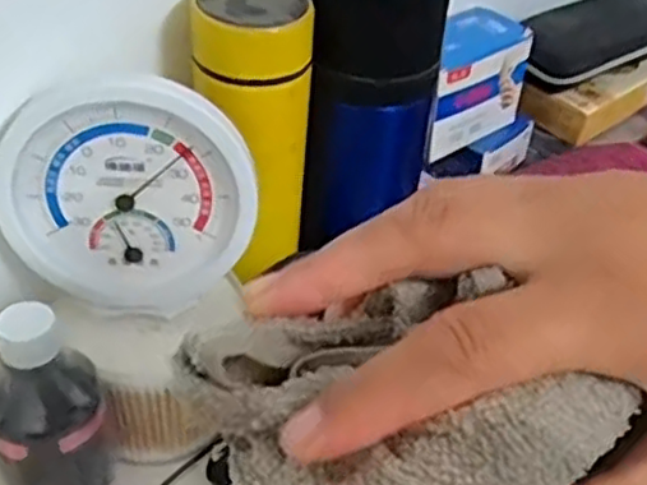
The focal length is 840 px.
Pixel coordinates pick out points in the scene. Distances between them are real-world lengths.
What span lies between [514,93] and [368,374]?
46.6cm

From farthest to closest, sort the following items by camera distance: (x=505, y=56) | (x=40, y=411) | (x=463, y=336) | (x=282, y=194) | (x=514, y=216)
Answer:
(x=505, y=56)
(x=282, y=194)
(x=40, y=411)
(x=514, y=216)
(x=463, y=336)

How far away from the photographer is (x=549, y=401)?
0.578 feet

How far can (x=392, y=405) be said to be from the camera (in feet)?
0.60

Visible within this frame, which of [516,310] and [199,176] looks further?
[199,176]

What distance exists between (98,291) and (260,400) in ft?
0.94

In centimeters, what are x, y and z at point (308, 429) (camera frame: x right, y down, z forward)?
(-0.3, 4.1, 18.6)

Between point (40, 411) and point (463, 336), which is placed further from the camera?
point (40, 411)

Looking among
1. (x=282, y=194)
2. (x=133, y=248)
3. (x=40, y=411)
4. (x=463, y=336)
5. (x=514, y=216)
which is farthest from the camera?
(x=282, y=194)

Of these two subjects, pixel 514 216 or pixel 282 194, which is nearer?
pixel 514 216

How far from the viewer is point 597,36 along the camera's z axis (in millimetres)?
611

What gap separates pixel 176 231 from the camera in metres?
0.45

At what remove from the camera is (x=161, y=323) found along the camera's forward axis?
475 mm

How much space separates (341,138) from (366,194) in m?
0.05

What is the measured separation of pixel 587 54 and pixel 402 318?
1.523 ft

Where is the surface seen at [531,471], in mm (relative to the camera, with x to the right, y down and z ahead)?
(43, 47, 173)

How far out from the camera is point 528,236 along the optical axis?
195 mm

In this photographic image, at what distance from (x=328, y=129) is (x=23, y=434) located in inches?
9.06

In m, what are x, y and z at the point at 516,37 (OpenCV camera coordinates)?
(0.135, -0.143, 0.586)

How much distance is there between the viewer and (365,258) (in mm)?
202

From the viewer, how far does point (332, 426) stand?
0.606ft

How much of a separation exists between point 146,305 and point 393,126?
17.7 centimetres

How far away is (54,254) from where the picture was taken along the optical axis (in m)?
0.45
